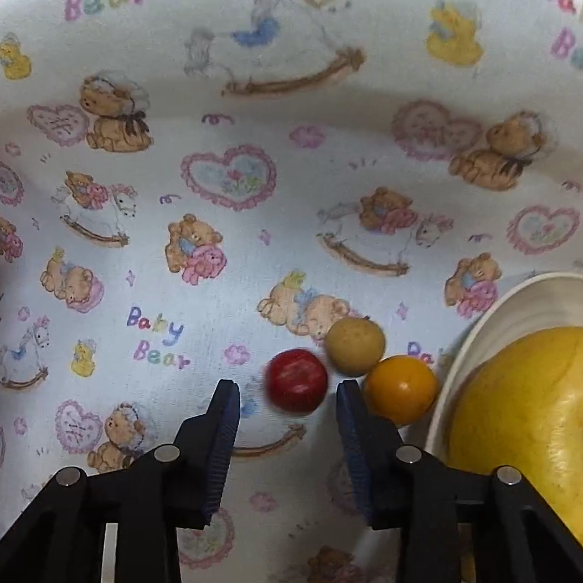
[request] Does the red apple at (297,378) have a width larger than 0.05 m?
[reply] no
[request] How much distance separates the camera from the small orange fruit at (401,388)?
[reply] 0.112 m, roughly.
